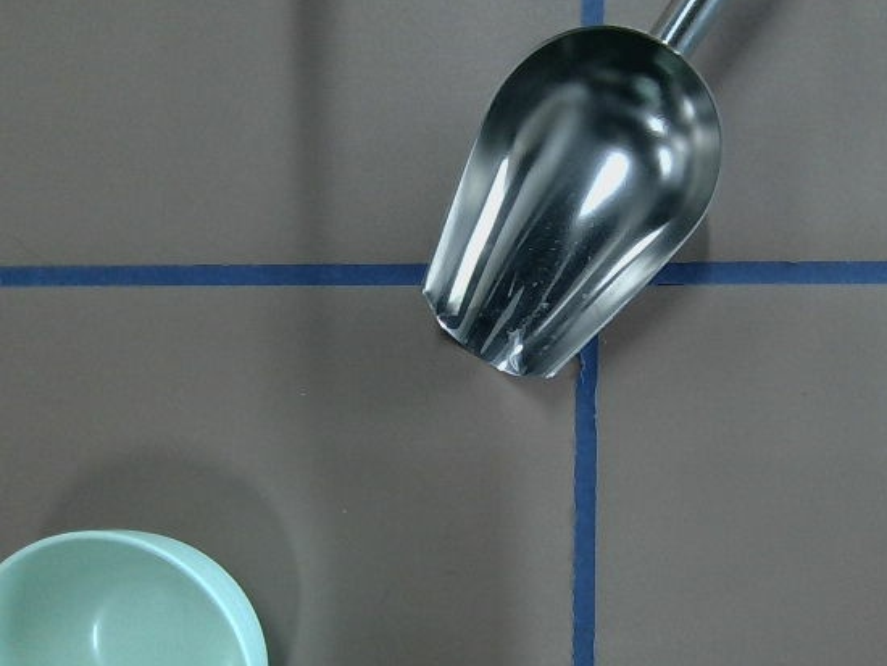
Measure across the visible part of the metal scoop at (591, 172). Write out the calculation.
Actual size: about 14.6 cm
Edges: (514, 374), (645, 34)
Size in pixels = sqrt((645 - 514)^2 + (374 - 34)^2) = 364 px
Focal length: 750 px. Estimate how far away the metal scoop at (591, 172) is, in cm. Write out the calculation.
Depth = focal length * actual size / size in pixels = 750 * 14.6 / 364 = 30.1 cm
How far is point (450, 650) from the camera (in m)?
0.348
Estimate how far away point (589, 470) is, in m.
0.339
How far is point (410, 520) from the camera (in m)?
0.348
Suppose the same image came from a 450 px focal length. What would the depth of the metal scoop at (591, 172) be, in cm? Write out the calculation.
Depth = focal length * actual size / size in pixels = 450 * 14.6 / 364 = 18.0 cm
